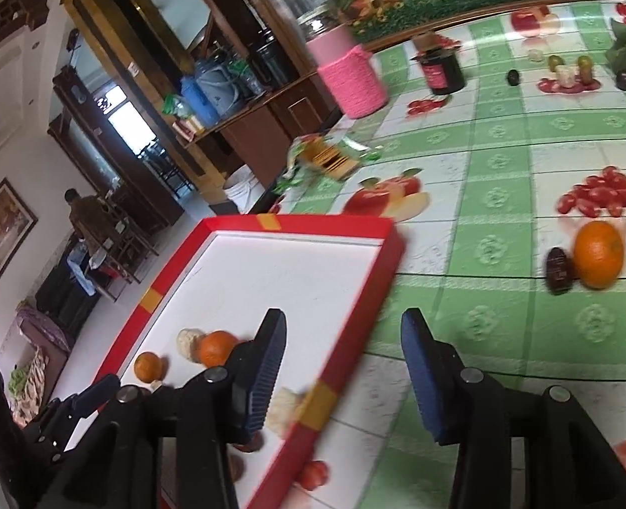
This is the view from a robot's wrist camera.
* **depth to the green fruit-print tablecloth at [495, 210] (centimetres):** 18.4
* **depth to the cloth at [520, 322] (centimetres):** 13.1
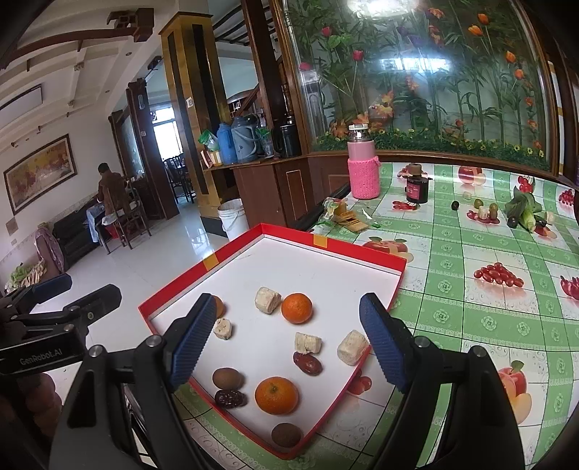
* **depth to the red tray at [364, 255] (centimetres):** 29.5
* **depth to point [254, 264] (centimetres):** 34.0
